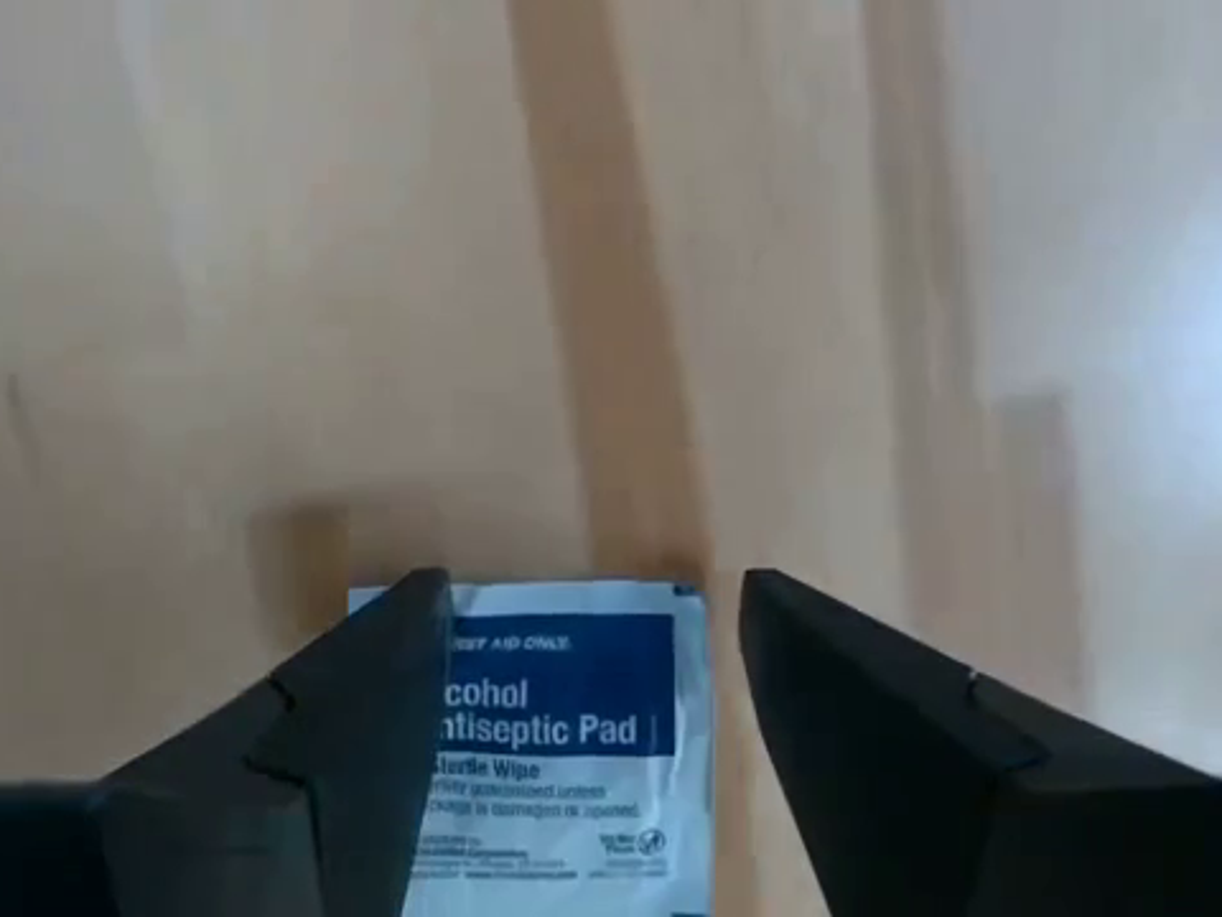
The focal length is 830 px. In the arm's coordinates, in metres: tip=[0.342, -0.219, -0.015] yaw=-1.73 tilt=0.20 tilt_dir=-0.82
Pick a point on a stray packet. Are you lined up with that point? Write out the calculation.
Stray packet: at (566, 826)
Where the gripper would land: (607, 600)
Error right in the picture ≈ -0.008 m
Error up in the picture ≈ -0.021 m
Picture right, in the arm's axes = (cos(yaw), sin(yaw)) = (cos(-1.73), sin(-1.73)) = (-0.159, -0.987)
Picture up, in the arm's axes = (-sin(yaw), cos(yaw)) = (0.987, -0.159)
Move = error right × picture right + error up × picture up = -0.008 × (-0.159, -0.987) + (-0.021) × (0.987, -0.159) = (-0.019, 0.011) m
New position = tip + move = (0.342, -0.219) + (-0.019, 0.011) = (0.323, -0.208) m
Distance to move = √((-0.019)² + 0.011²) = 0.022 m
Lined up (within 0.02 m)? 0.022 ≥ 0.02, so no
